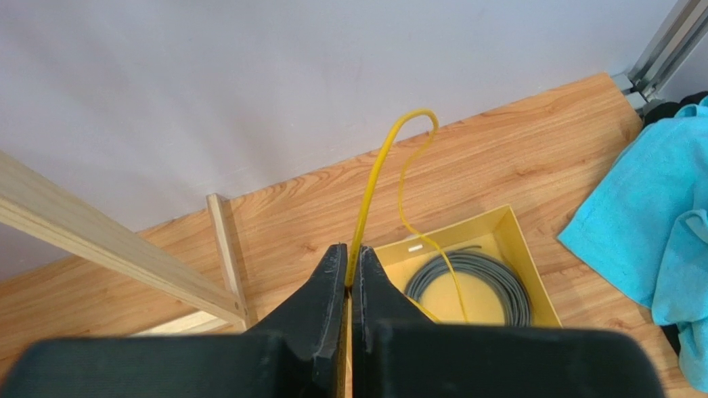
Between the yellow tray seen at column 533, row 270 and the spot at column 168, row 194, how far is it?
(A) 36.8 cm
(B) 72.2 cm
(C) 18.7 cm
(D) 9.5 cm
A
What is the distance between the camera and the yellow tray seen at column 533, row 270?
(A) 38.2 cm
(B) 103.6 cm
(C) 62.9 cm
A
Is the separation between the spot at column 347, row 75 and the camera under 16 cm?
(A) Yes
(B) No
B
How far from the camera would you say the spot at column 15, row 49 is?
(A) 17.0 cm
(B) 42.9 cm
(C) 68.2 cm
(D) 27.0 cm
D
